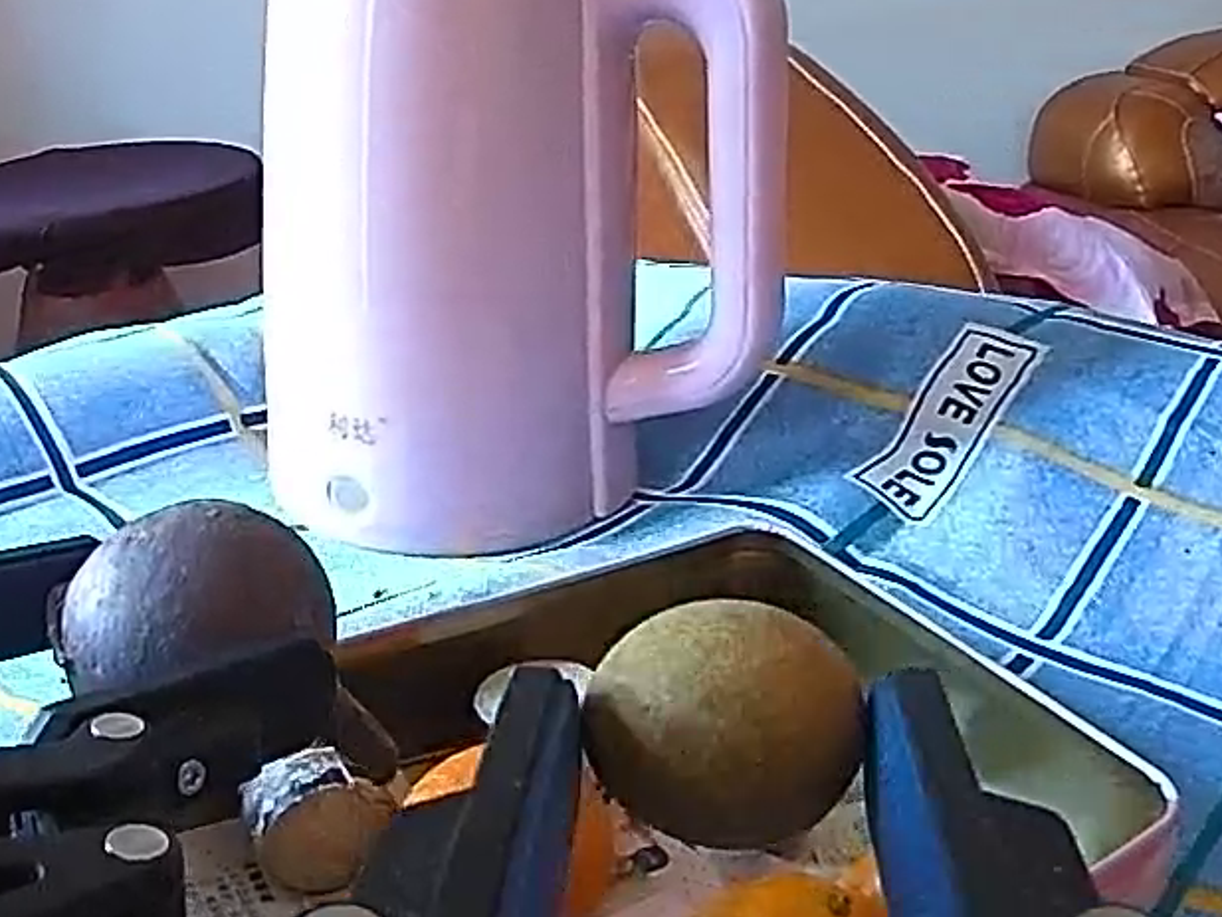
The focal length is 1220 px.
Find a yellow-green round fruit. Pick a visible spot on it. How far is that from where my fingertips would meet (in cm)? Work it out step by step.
Where the fingertips would meet: pixel (723, 722), depth: about 12.9 cm
Yellow-green round fruit: pixel (723, 717), depth: about 11.5 cm
Forward = object depth - fingertip depth = 11.5 - 12.9 = -1.4 cm
Right of the fingertips: about 0.0 cm
Down from the fingertips: about -0.5 cm
Distance = sqrt(forward^2 + right^2 + down^2) = sqrt((-1.4)^2 + 0.0^2 + (-0.5)^2) = 1.5 cm
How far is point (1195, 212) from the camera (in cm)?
221.8
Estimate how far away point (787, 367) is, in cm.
48.7
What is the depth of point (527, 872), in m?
0.09
